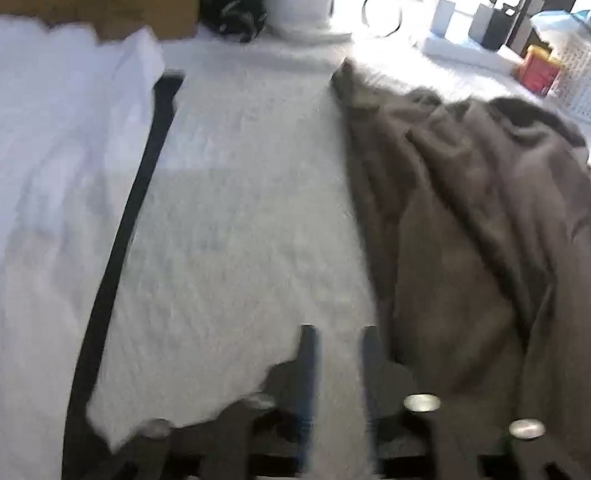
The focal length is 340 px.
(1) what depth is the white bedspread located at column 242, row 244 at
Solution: 168 millimeters
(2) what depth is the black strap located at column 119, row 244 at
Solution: 157 millimeters
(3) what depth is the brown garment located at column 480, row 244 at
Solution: 163 millimeters
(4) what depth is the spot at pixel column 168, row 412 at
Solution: 118 millimeters
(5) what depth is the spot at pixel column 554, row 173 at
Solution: 198 millimeters
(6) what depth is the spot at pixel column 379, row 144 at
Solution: 204 millimeters
